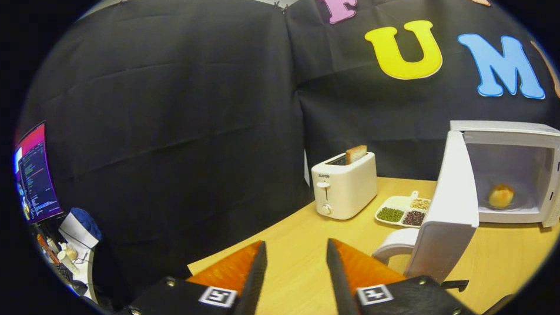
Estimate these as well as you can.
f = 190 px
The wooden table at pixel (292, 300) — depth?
23.3 cm
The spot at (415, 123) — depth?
58.8 cm
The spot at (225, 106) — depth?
74.4 cm
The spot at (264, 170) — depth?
86.3 cm
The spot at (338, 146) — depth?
88.1 cm
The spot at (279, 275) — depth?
30.6 cm
